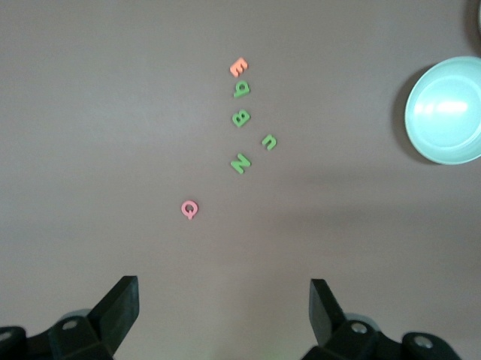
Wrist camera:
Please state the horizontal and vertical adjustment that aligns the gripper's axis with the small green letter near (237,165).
Move the gripper 1 mm to the left and 61 mm up.
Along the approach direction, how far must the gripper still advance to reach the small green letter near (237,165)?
435 mm more.
